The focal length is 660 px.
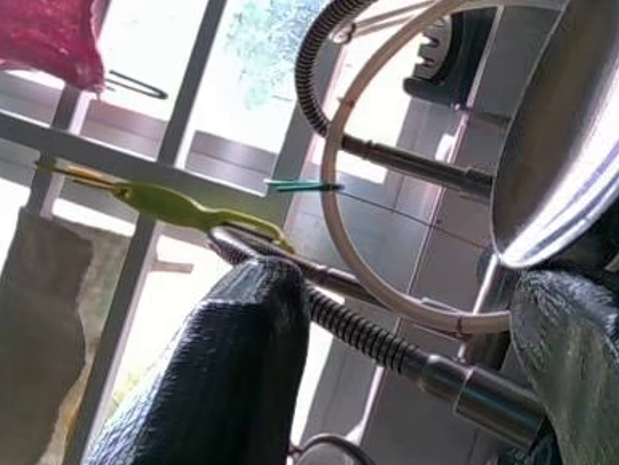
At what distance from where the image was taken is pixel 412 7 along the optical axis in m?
0.461

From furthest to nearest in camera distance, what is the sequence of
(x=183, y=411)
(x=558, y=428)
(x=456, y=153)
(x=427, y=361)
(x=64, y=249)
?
(x=64, y=249) > (x=456, y=153) > (x=427, y=361) > (x=558, y=428) > (x=183, y=411)

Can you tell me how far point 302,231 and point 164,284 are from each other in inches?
6.14

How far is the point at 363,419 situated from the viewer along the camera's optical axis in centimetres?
49.4

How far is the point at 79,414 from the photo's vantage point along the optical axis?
1.971 feet

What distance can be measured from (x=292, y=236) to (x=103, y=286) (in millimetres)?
185

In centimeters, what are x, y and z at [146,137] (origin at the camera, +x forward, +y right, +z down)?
(59.0, -14.4, -8.5)

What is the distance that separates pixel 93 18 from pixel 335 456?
0.426 meters

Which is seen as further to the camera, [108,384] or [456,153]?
[108,384]

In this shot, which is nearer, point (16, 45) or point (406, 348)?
point (406, 348)

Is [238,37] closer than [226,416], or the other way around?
[226,416]

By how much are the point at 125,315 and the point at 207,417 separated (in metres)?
0.554

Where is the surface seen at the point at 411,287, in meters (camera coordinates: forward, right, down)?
(0.477, 0.077, 0.042)

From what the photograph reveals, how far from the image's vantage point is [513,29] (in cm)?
47.3

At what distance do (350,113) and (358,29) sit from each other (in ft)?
0.235

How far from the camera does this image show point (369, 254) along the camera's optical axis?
49.5cm

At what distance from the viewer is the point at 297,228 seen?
52.2 centimetres

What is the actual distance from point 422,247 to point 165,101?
0.271m

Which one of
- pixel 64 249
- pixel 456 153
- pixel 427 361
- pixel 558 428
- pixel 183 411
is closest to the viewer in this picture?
pixel 183 411

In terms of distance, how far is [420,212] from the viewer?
1.597ft

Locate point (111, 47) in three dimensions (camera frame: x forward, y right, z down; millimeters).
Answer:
(594, -176, -166)

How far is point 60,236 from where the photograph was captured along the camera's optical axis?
58.2 centimetres

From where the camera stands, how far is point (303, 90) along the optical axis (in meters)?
0.461
